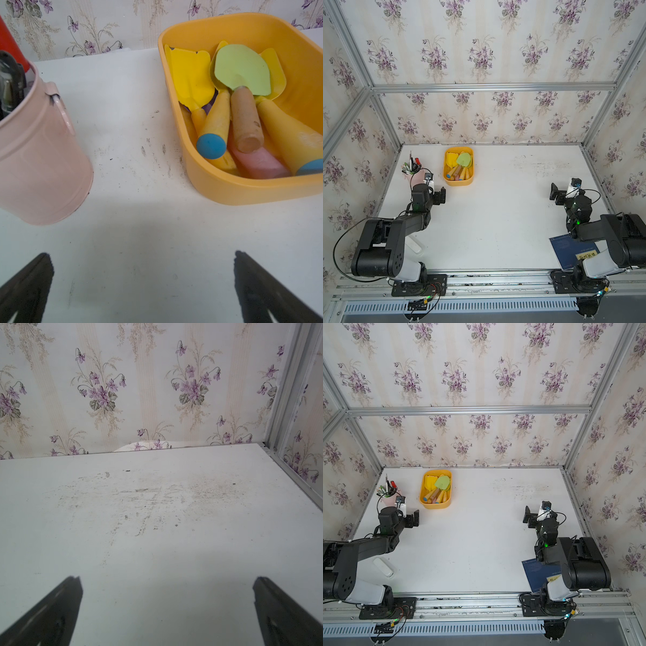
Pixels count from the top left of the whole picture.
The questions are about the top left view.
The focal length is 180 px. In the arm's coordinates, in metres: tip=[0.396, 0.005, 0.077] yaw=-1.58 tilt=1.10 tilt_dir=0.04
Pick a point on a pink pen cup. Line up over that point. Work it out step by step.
Pink pen cup: at (16, 167)
Spot straight below the gripper: (154, 276)
Offset right in the picture ~ -0.086 m
Offset up in the picture ~ 0.053 m
Picture right, in the arm's axes = (cos(yaw), sin(yaw)) = (cos(-1.58), sin(-1.58)) = (-0.009, -1.000)
Picture up, in the arm's axes = (-sin(yaw), cos(yaw)) = (1.000, -0.009)
Move = offset right * picture right + offset up * picture up = -0.086 * (-0.009, -1.000) + 0.053 * (1.000, -0.009) = (0.054, 0.086) m
Target = tip + move = (0.396, 0.005) + (0.054, 0.086) = (0.450, 0.091) m
Length of the move = sqrt(0.054**2 + 0.086**2) = 0.102 m
Lined up to begin with (within 0.02 m)? 0.102 >= 0.02, so no
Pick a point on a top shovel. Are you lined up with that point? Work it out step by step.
Top shovel: at (242, 70)
Spot straight below the gripper: (154, 276)
Offset right in the picture ~ 0.123 m
Offset up in the picture ~ 0.209 m
Picture right, in the arm's axes = (cos(yaw), sin(yaw)) = (cos(-1.58), sin(-1.58)) = (-0.009, -1.000)
Picture up, in the arm's axes = (-sin(yaw), cos(yaw)) = (1.000, -0.009)
Move = offset right * picture right + offset up * picture up = 0.123 * (-0.009, -1.000) + 0.209 * (1.000, -0.009) = (0.208, -0.125) m
Target = tip + move = (0.396, 0.005) + (0.208, -0.125) = (0.604, -0.120) m
Length of the move = sqrt(0.208**2 + (-0.125)**2) = 0.243 m
Lined up (within 0.02 m)? 0.243 >= 0.02, so no
